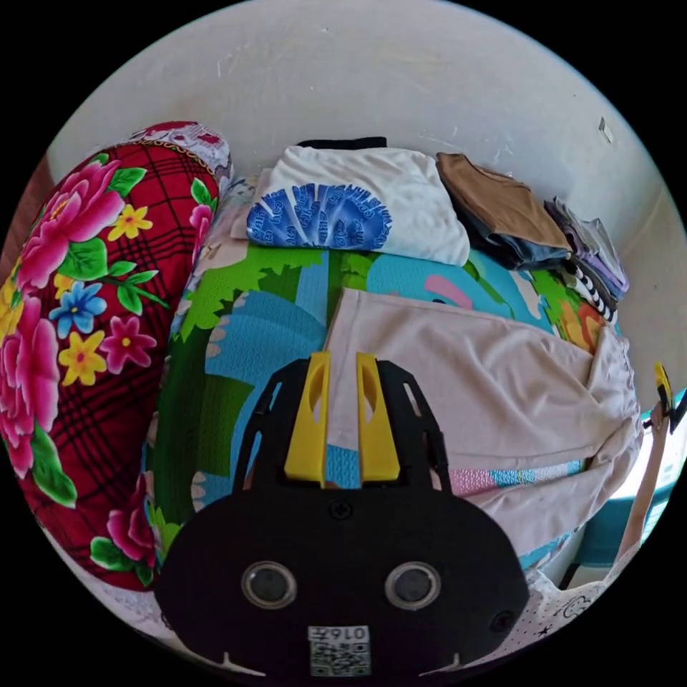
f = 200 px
The z-distance from the camera to the spot at (464,379) is 226 millimetres.
The z-distance from the camera to the spot at (524,345) is 251 millimetres.
The camera sees the spot at (404,238) at a depth of 270 millimetres.
The camera is separated from the spot at (237,395) by 201 millimetres.
The z-distance from the camera to the spot at (501,214) is 281 millimetres.
The spot at (315,210) is at a depth of 253 millimetres.
